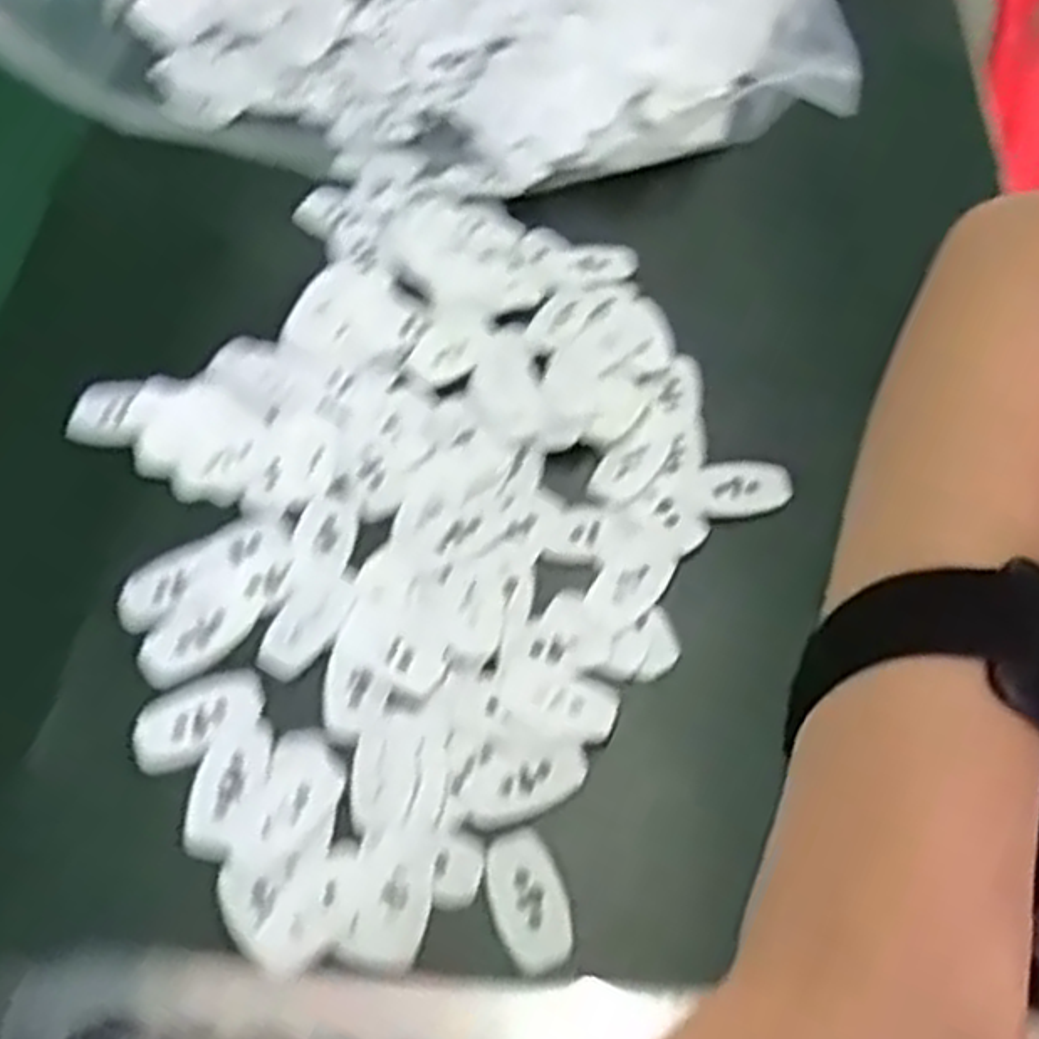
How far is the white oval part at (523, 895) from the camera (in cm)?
28.6
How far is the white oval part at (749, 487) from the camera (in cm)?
35.3
